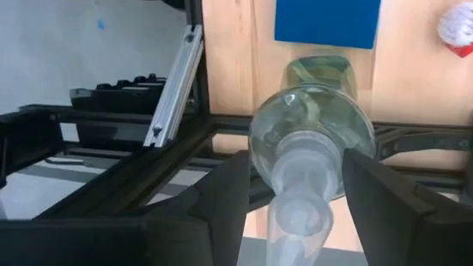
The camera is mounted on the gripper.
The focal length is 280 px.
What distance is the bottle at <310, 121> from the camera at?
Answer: 0.129 m
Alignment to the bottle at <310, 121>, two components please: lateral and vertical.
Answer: Right by 0.007 m, up by 0.007 m
